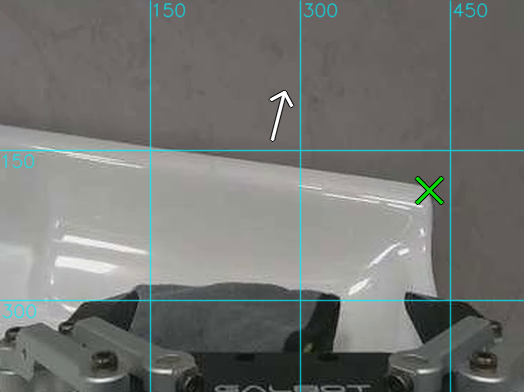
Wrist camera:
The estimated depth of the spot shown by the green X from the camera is 34 centimeters.
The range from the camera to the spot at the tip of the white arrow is 31 centimeters.
